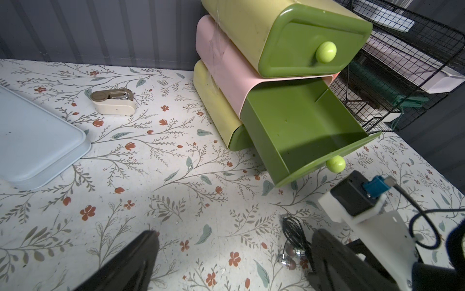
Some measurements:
### how much sideways and how much vertical for the gripper to target the top drawer at (304,37)
I need it in centimeters.
8.4 centimeters right / 10.7 centimeters up

### From the camera, how far is the top drawer at (304,37), in centimeters?
19.1 centimeters

